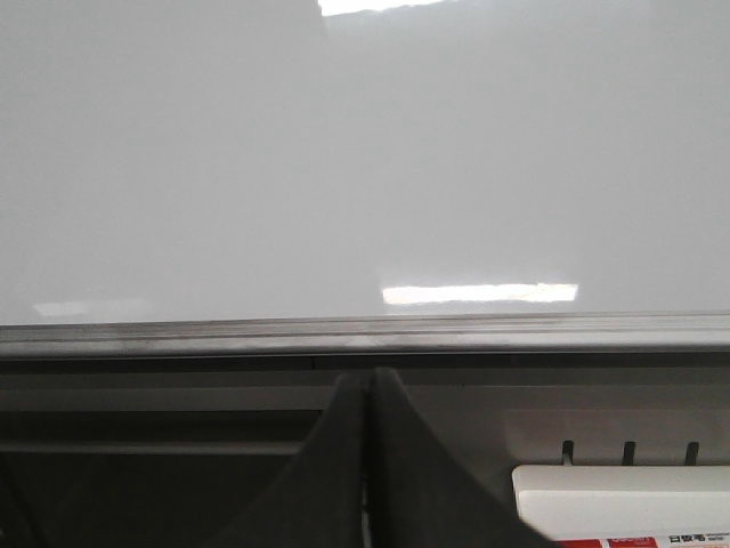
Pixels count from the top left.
| the surface at (666, 170) distance to camera | 302mm |
| the surface at (76, 120) camera depth | 365mm |
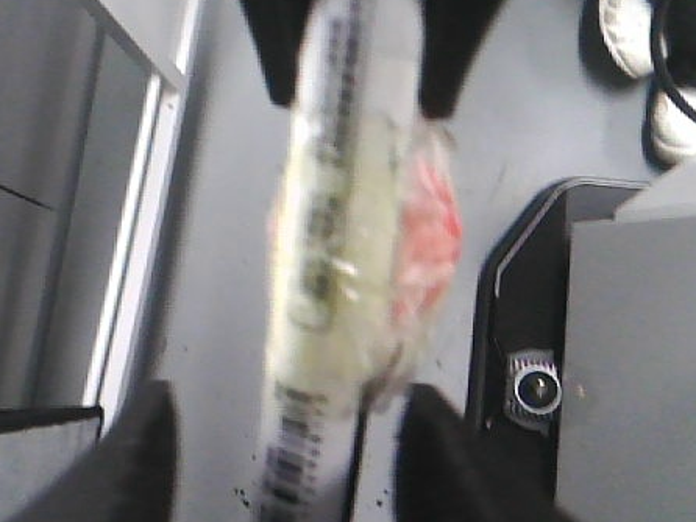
| the surface at (417, 499) distance to camera | 105mm |
| the surface at (261, 47) camera depth | 101mm |
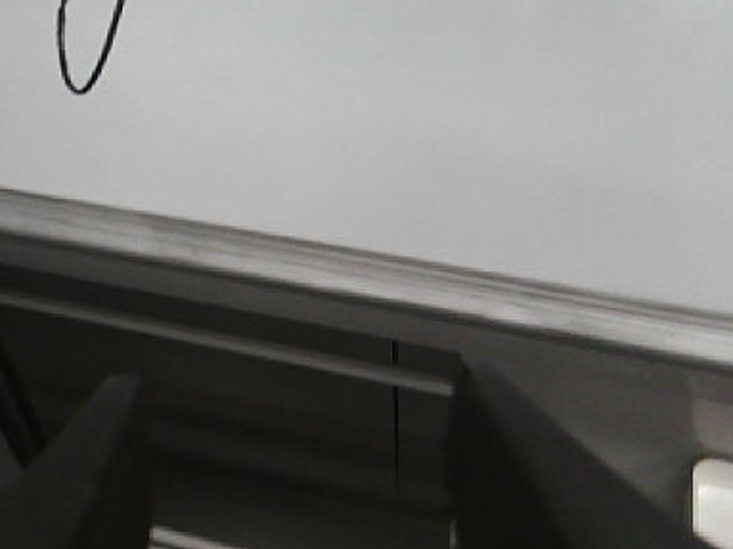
| the surface at (511, 169) distance to camera | 347mm |
| the surface at (245, 197) camera depth | 375mm |
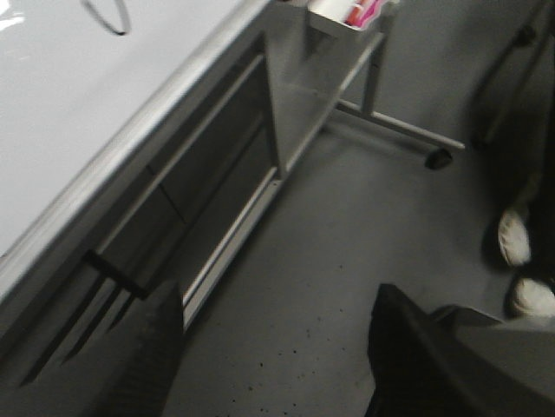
| the surface at (539, 90) distance to camera | 1287mm |
| the surface at (441, 163) camera depth | 1195mm |
